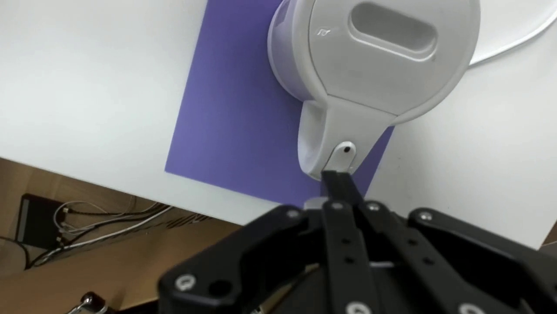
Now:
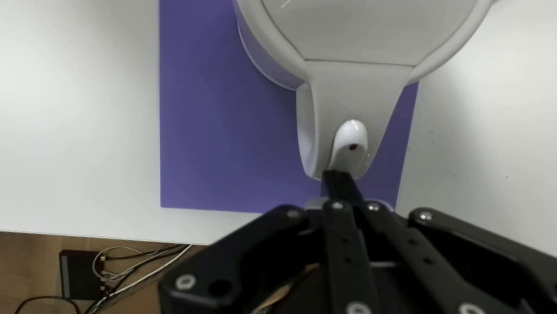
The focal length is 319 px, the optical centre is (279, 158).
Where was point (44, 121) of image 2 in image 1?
[82, 76]
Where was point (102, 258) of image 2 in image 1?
[64, 209]
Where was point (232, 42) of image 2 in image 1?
[259, 50]
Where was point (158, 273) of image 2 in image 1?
[119, 235]
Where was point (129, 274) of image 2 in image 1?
[89, 231]
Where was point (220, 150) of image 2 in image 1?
[227, 136]
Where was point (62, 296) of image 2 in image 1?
[14, 239]
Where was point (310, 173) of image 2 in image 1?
[308, 171]
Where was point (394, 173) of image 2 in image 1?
[363, 186]
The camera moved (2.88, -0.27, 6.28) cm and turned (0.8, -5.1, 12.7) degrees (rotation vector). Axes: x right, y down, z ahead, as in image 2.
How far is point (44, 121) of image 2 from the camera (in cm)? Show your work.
In image 1: (82, 76)
Lens distortion: small
Without the rotation = (82, 76) rotated by (-0.8, 5.1, -12.7) degrees = (108, 125)
Shift in x = 108 − 44 = 64 px
Pixels from centre = 108 − 279 = -171 px
Depth = (focal length × move right − pixels from centre × move ahead) ÷ shift = (319 × 2.88 − (-171) × 6.28) ÷ 64 = (918.72 − (-1073.88)) ÷ 64 = 1992.6 ÷ 64 = 31.1 cm
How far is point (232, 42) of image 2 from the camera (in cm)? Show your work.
In image 1: (259, 50)
Lens distortion: small
Without the rotation = (259, 50) rotated by (-0.8, 5.1, -12.7) degrees = (265, 59)
Shift in x = 265 − 232 = 33 px
Pixels from centre = 265 − 279 = -14 px
Depth = (focal length × move right − pixels from centre × move ahead) ÷ shift = (319 × 2.88 − (-14) × 6.28) ÷ 33 = (918.72 − (-87.92)) ÷ 33 = 1006.64 ÷ 33 = 30.5 cm
